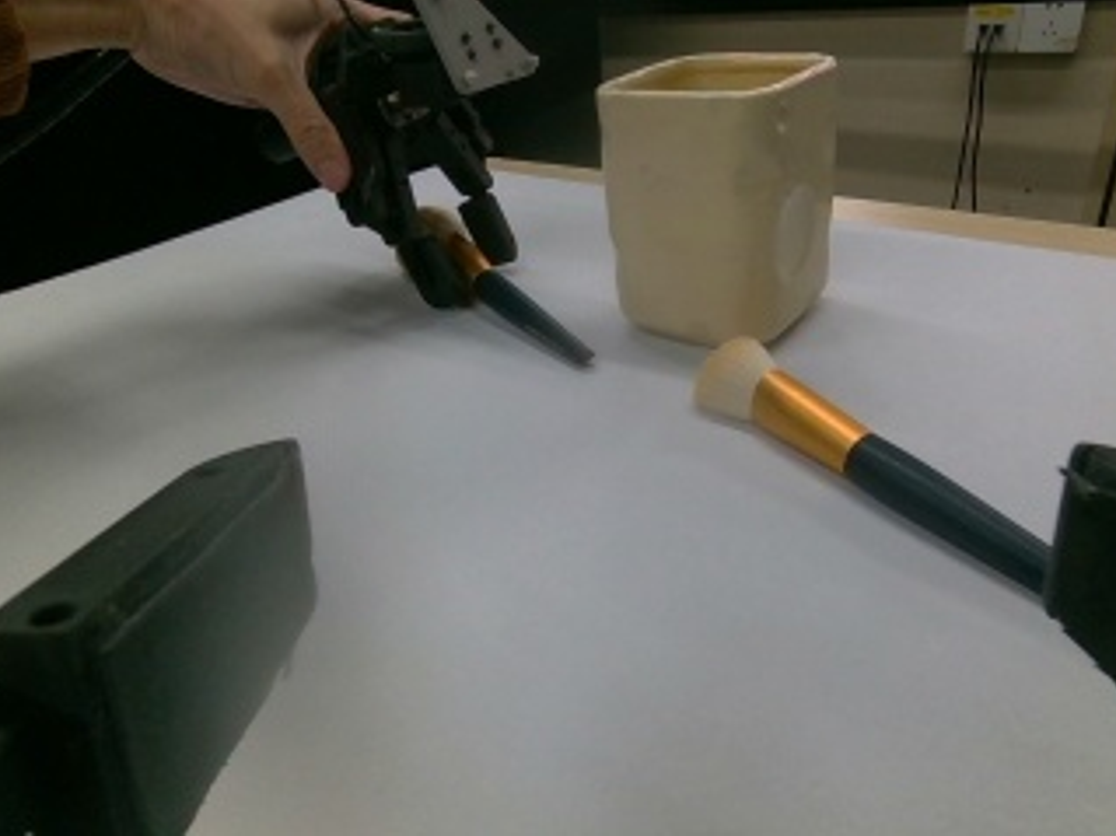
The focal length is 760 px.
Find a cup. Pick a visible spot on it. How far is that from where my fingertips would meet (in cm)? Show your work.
Where the fingertips would meet: at (667, 472), depth: about 11.2 cm
Cup: at (715, 120), depth: about 27.7 cm
Forward = object depth - fingertip depth = 27.7 - 11.2 = 16.5 cm
Right of the fingertips: about 3.1 cm
Down from the fingertips: about -11.6 cm
Straight-line distance = sqrt(forward^2 + right^2 + down^2) = sqrt(16.5^2 + 3.1^2 + (-11.6)^2) = 20.4 cm
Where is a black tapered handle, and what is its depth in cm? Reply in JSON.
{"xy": [890, 473], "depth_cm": 23.4}
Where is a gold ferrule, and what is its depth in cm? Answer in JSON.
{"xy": [795, 414], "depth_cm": 26.3}
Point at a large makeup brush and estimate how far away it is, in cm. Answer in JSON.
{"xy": [750, 390], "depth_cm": 27.8}
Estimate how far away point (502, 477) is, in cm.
27.8
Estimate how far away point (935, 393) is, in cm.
29.1
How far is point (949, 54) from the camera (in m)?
1.33
